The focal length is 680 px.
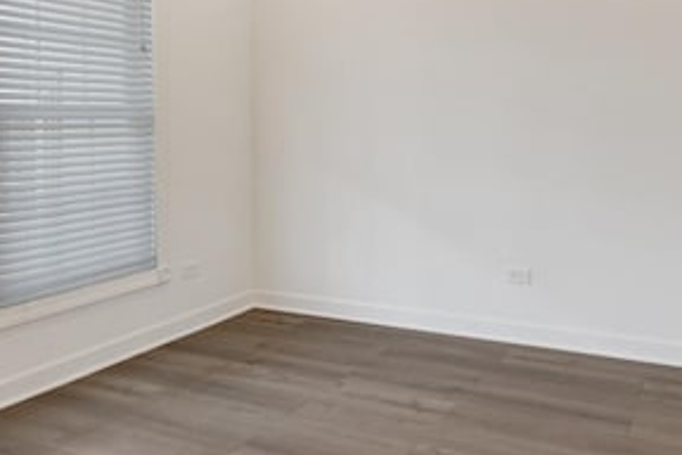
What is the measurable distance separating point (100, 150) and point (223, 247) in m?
1.18

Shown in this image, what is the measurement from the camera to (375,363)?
3713 millimetres

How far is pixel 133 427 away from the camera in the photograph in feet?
9.83

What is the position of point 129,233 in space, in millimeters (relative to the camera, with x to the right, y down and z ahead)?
(-1160, 17, 3818)

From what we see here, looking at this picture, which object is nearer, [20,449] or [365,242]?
[20,449]

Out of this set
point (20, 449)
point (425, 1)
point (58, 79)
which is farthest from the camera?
point (425, 1)

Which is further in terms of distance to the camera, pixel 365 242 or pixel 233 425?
pixel 365 242

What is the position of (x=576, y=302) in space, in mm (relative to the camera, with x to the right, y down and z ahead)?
(1298, 396, 3776)

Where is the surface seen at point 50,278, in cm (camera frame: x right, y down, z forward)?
(-140, 23, 339)

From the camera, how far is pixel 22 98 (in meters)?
3.16

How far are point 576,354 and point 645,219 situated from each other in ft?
2.69

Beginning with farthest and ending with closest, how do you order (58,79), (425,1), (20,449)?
(425,1) > (58,79) > (20,449)

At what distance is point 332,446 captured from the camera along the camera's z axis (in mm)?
2799

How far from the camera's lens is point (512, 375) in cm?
350

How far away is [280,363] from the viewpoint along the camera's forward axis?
3.75 meters

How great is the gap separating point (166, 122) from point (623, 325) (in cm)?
278

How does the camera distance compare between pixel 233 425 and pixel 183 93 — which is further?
pixel 183 93

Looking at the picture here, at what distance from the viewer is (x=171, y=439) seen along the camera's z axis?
289 cm

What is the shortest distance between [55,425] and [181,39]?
220 centimetres

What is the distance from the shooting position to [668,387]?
129 inches

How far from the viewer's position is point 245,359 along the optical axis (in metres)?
3.83

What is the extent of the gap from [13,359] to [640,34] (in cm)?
345

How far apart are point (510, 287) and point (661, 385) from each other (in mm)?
941
